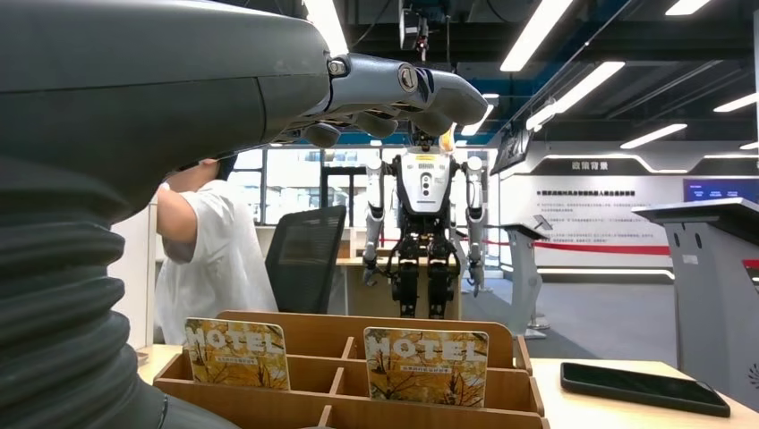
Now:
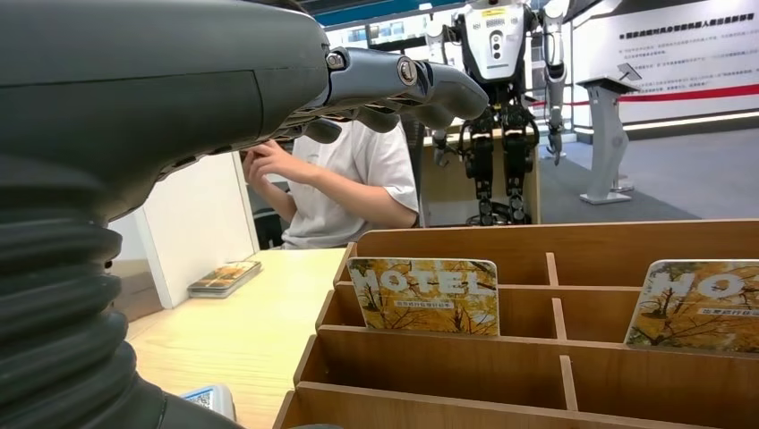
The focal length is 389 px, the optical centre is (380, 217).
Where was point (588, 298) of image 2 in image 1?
[363, 368]
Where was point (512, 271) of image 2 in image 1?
[325, 350]
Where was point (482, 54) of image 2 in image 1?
[414, 190]
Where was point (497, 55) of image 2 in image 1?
[426, 193]
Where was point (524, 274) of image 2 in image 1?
[336, 354]
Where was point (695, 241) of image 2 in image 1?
hidden
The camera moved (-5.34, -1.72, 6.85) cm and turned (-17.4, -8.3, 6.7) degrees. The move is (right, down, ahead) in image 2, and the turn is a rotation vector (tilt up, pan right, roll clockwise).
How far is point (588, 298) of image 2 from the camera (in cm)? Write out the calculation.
Same point in image 1: (363, 368)
Lens distortion: small
Corrected for the turn = (363, 368) rotated by (17.4, 8.3, -6.7) degrees = (429, 241)
Shift in x = 429 - 588 = -159 px
Pixels from centre = 429 - 380 = 49 px
Depth = (focal length × move right - pixels from centre × move ahead) / shift = (389 × (-5.34) - 49 × 6.85) / (-159) = (-2077.26 - 335.65) / (-159) = -2412.91 / (-159) = 15.2 cm
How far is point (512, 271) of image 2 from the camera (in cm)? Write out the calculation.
Same point in image 1: (325, 350)
Lens distortion: small
Corrected for the turn = (325, 350) rotated by (17.4, 8.3, -6.7) degrees = (392, 228)
Shift in x = 392 - 512 = -120 px
Pixels from centre = 392 - 380 = 12 px
Depth = (focal length × move right - pixels from centre × move ahead) / shift = (389 × (-5.34) - 12 × 6.85) / (-120) = (-2077.26 - 82.2) / (-120) = -2159.46 / (-120) = 18.0 cm
